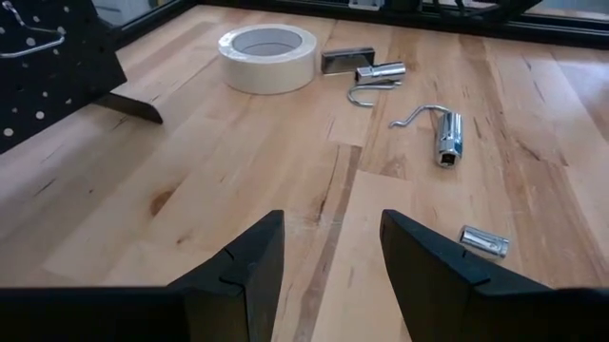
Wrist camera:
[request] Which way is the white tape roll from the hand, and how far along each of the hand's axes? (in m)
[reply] 0.035 left, then 0.047 up, then 0.248 forward
